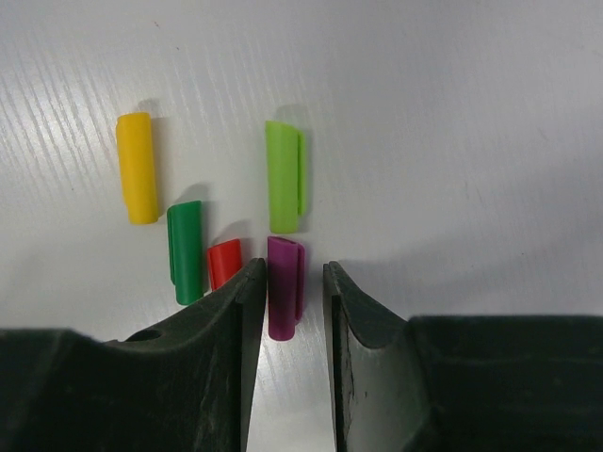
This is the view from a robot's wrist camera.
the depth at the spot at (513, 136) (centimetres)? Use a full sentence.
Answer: From where the picture was taken, the spot at (513, 136) is about 14.0 centimetres away.
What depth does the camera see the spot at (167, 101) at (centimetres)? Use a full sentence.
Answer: From the viewpoint of this photo, the spot at (167, 101) is 14.1 centimetres away.
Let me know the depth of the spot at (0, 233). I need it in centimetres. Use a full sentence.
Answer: The spot at (0, 233) sits 15.1 centimetres from the camera.
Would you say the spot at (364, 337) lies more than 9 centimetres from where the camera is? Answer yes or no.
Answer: no
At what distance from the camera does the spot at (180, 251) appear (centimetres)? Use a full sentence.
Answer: The distance between the lens and the spot at (180, 251) is 14.2 centimetres.
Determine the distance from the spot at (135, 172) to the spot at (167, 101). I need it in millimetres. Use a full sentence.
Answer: The vector from the spot at (135, 172) to the spot at (167, 101) has a length of 30 millimetres.
